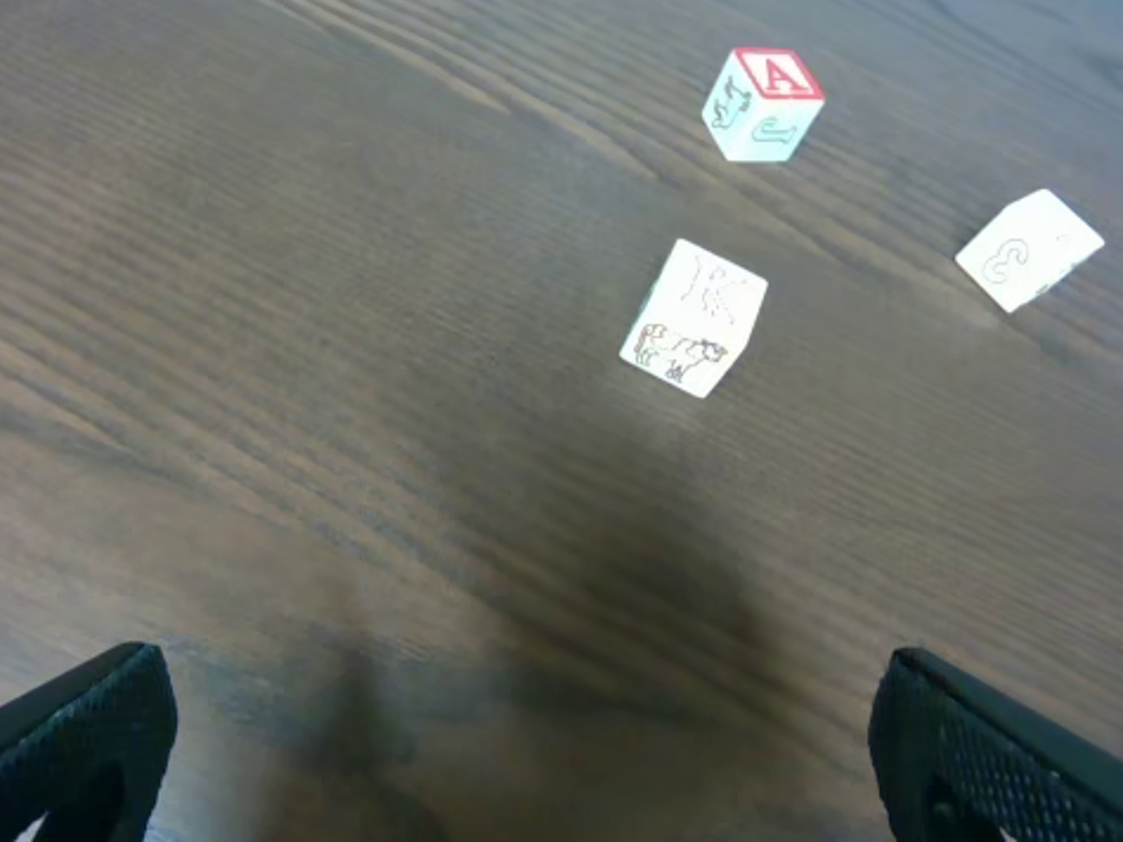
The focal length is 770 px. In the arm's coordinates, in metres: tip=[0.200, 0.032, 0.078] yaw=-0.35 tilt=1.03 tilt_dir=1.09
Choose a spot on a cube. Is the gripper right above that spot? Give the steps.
Cube: pixel (1039, 240)
Where the gripper would land: (420, 778)
Gap right in the picture ≈ 0.209 m
Gap up in the picture ≈ 0.184 m
Picture right, in the arm's axes = (cos(yaw), sin(yaw)) = (cos(-0.35), sin(-0.35)) = (0.939, -0.343)
Picture up, in the arm's axes = (-sin(yaw), cos(yaw)) = (0.343, 0.939)
Move = gap right × picture right + gap up × picture up = 0.209 × (0.939, -0.343) + 0.184 × (0.343, 0.939) = (0.259, 0.101) m
New position = tip + move = (0.200, 0.032) + (0.259, 0.101) = (0.459, 0.133) m
Distance to move = √(0.259² + 0.101²) = 0.278 m
Lined up (within 0.02 m)? 0.278 ≥ 0.02, so no
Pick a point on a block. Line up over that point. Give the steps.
Block: pixel (696, 318)
Where the gripper would land: (420, 778)
Gap right in the picture ≈ 0.065 m
Gap up in the picture ≈ 0.119 m
Picture right, in the arm's axes = (cos(yaw), sin(yaw)) = (cos(-0.35), sin(-0.35)) = (0.939, -0.343)
Picture up, in the arm's axes = (-sin(yaw), cos(yaw)) = (0.343, 0.939)
Move = gap right × picture right + gap up × picture up = 0.065 × (0.939, -0.343) + 0.119 × (0.343, 0.939) = (0.102, 0.089) m
New position = tip + move = (0.200, 0.032) + (0.102, 0.089) = (0.302, 0.121) m
Distance to move = √(0.102² + 0.089²) = 0.135 m
Lined up already (within 0.02 m)? 0.135 ≥ 0.02, so no
